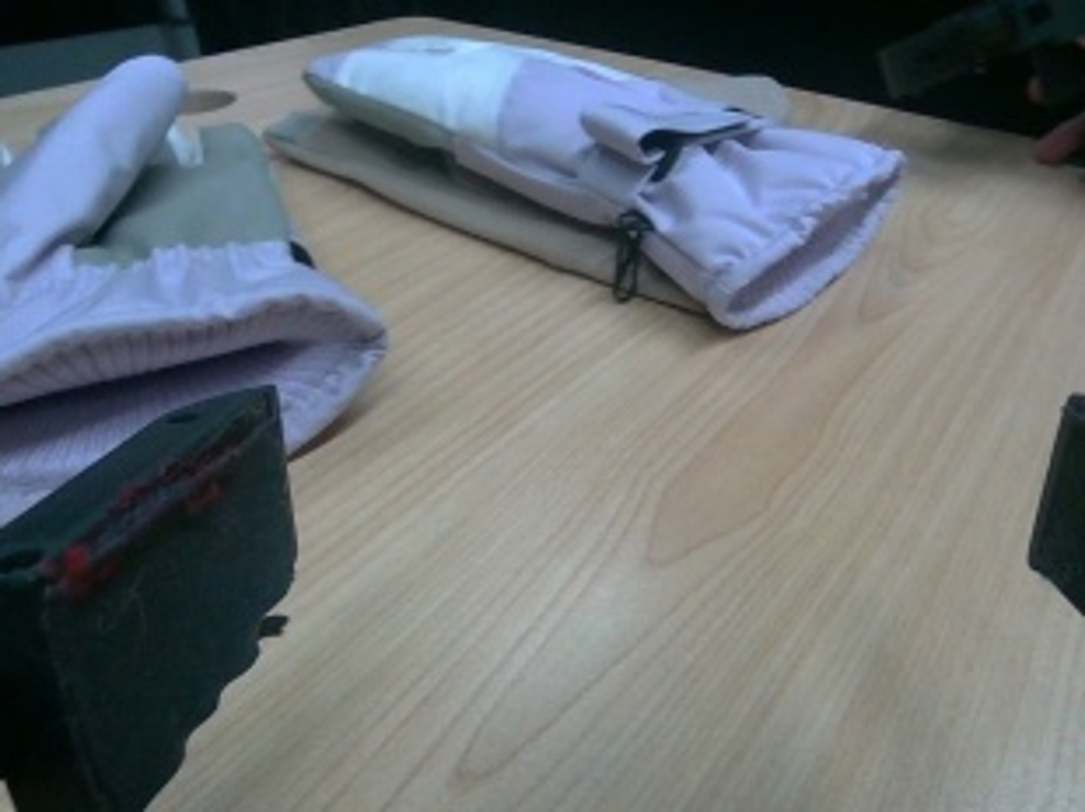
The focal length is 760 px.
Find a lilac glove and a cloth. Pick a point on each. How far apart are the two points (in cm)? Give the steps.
Lilac glove: pixel (747, 197), depth ≈ 24.3 cm
Cloth: pixel (120, 299), depth ≈ 17.1 cm
Gap in the image plane ≈ 16.2 cm
Depth gap = 24.3 − 17.1 = 7.2 cm
Total distance = √(gap in the image plane² + depth gap²) = √(16.2² + 7.2²) = 17.7 cm
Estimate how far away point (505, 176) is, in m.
0.28
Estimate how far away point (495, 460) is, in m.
0.19
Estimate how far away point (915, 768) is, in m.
0.13
